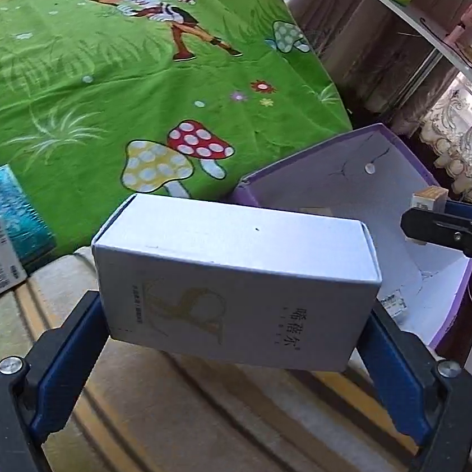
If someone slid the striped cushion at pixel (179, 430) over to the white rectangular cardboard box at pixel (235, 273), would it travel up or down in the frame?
up
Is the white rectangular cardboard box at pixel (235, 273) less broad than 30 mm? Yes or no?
no
